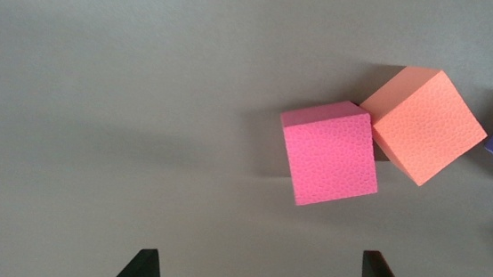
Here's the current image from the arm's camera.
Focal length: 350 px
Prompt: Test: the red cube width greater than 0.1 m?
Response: no

